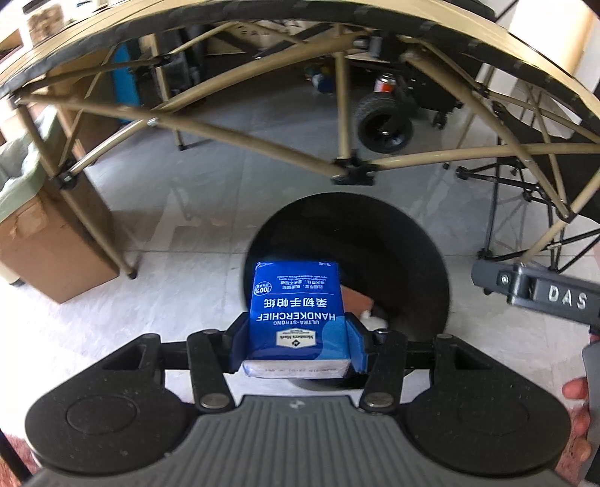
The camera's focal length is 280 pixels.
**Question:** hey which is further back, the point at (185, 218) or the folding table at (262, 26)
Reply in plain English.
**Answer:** The point at (185, 218), it's more distant.

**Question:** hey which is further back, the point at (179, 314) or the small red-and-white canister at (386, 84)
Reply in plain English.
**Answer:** The small red-and-white canister at (386, 84), it's more distant.

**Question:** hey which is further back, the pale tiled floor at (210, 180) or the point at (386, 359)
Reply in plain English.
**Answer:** The pale tiled floor at (210, 180), it's more distant.

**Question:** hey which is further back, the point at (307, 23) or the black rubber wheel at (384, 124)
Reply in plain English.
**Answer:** The black rubber wheel at (384, 124), it's more distant.

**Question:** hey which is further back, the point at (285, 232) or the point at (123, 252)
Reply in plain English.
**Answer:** The point at (123, 252), it's more distant.

